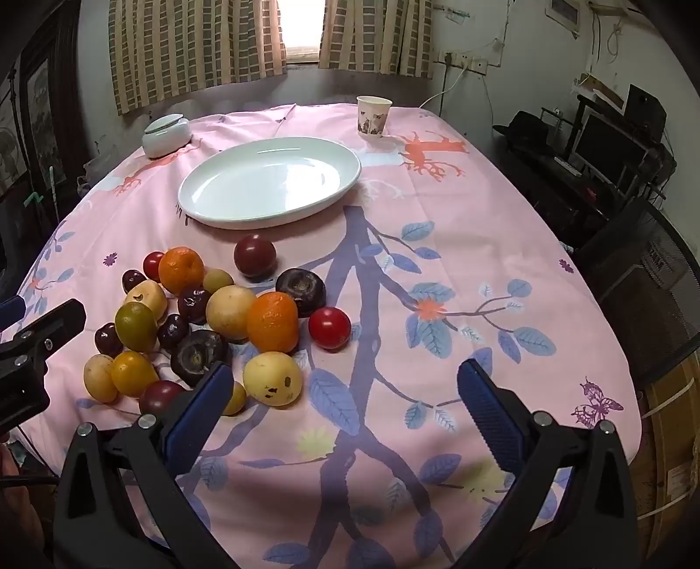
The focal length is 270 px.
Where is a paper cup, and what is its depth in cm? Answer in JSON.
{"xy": [372, 109], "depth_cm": 44.6}
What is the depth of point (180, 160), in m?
0.438
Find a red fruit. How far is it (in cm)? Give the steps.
Position in the image: (329, 324)
Edge pixels: (314, 312), (345, 343)
Apparent size = sqrt((345 - 314)^2 + (343 - 312)^2) = 44 px
Physical size: about 3.2 cm
Depth = focal length * physical size / apparent size = 270 * 3.2 / 44 = 19.6 cm
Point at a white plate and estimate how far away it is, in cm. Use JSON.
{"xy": [258, 184], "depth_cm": 35.3}
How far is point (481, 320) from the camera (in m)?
0.213
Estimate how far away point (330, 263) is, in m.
0.263
